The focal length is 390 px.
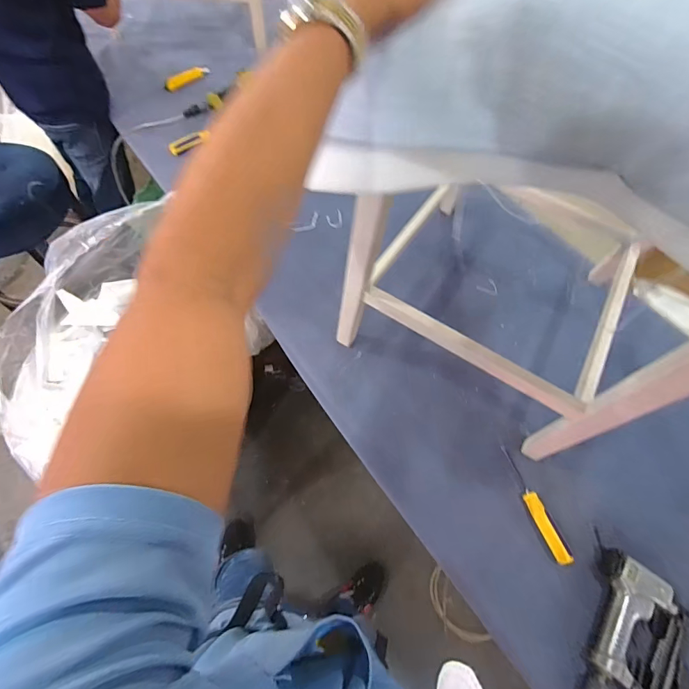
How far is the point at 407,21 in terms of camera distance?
0.952ft

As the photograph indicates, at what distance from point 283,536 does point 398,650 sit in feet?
1.683

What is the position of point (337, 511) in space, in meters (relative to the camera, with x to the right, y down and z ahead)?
(-0.025, 0.600, 1.415)

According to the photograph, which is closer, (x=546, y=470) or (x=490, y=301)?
(x=546, y=470)

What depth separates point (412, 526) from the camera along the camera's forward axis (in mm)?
743

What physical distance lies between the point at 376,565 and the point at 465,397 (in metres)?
0.782

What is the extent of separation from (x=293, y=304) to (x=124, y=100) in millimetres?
896

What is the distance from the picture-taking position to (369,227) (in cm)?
54.2

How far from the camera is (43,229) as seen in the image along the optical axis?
4.418ft

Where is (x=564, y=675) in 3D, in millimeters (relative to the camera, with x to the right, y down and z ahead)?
(340, 512, 625)

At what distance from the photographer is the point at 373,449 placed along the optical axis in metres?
0.783

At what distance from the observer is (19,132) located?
5.081 ft

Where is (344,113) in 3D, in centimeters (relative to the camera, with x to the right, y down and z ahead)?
(0.0, -19.9, 33.3)

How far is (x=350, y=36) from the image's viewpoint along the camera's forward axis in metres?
0.254

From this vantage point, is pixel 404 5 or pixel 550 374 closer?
pixel 404 5

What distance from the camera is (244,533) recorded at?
52.94 inches

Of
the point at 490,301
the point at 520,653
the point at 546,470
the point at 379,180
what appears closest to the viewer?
the point at 379,180

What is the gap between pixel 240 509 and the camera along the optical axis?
137.6 cm

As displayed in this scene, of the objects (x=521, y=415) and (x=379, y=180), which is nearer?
(x=379, y=180)

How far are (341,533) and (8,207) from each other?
155.0 cm

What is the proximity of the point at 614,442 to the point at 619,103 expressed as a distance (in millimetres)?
693

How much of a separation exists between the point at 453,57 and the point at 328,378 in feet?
1.964

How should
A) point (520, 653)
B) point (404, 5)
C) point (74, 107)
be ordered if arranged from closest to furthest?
point (404, 5)
point (520, 653)
point (74, 107)
